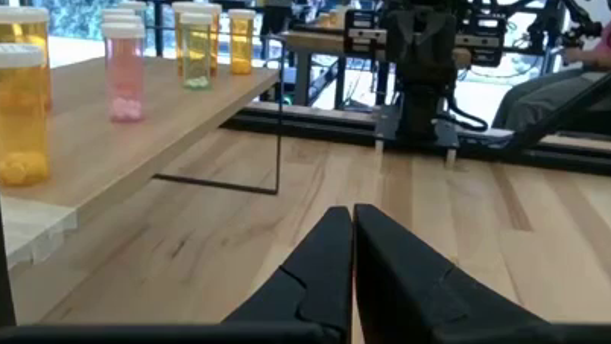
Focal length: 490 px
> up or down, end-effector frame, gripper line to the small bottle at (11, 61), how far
1.6 centimeters up
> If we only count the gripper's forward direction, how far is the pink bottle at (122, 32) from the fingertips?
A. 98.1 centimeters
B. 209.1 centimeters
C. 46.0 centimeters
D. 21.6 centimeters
D.
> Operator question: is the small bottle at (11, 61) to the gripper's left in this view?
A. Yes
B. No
A.
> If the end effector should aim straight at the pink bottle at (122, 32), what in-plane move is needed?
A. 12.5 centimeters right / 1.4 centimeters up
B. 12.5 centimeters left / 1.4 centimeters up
B.
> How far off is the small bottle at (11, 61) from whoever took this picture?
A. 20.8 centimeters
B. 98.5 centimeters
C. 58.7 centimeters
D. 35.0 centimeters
A.
